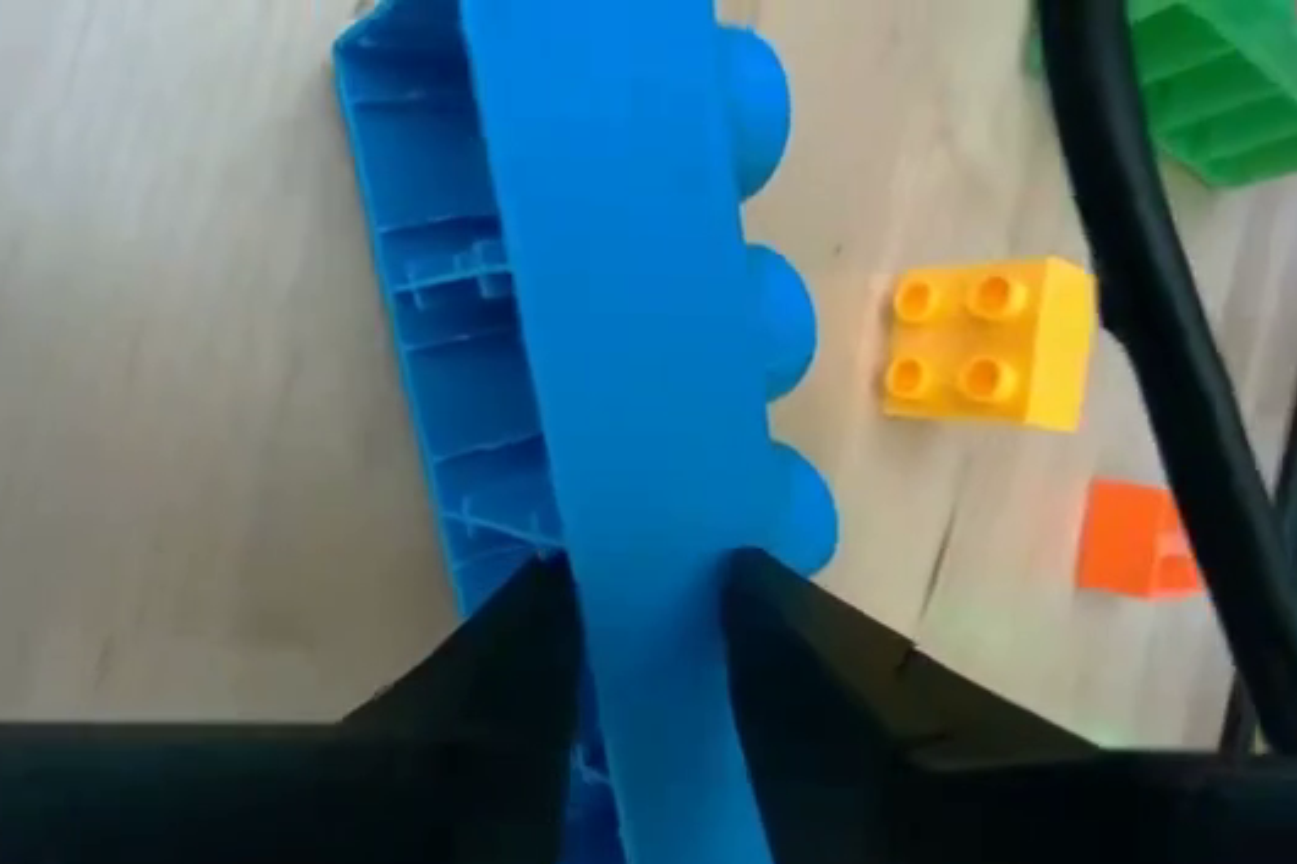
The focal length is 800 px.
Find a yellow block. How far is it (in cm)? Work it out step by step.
Pixel: (994, 319)
Endpoints: (984, 416), (997, 262)
Size in pixels = √((997 − 984)² + (416 − 262)²) = 155 px
Real size ≈ 2.9 cm
Depth = focal length × real size ÷ size in pixels = 800 × 2.9 ÷ 155 = 15.0 cm
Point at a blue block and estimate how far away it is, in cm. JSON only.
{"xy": [568, 126], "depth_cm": 8.1}
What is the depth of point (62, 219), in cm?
8.6
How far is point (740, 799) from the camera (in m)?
0.100
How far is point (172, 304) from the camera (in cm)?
9.3
